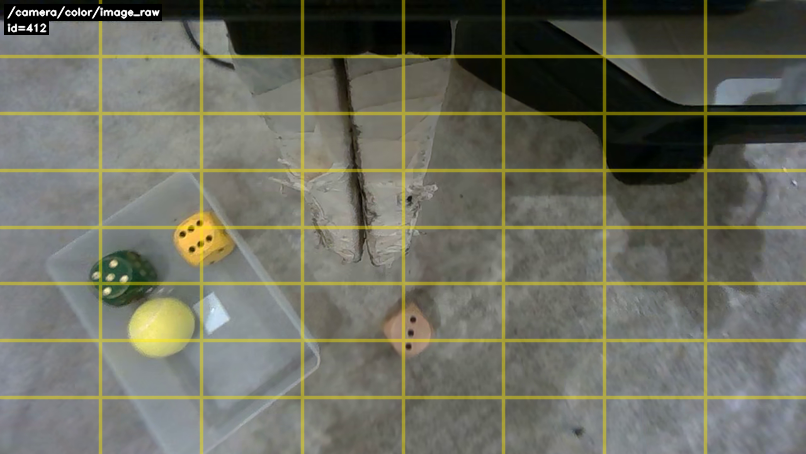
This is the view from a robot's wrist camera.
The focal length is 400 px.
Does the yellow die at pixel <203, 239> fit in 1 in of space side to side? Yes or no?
No
